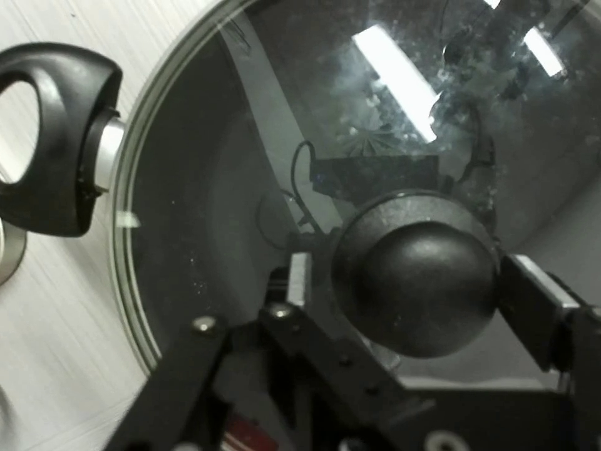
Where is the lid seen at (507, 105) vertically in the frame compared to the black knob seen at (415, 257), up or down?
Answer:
up
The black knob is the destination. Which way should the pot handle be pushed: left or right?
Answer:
right
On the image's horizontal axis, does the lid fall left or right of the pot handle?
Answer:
right
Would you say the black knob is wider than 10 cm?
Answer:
nope
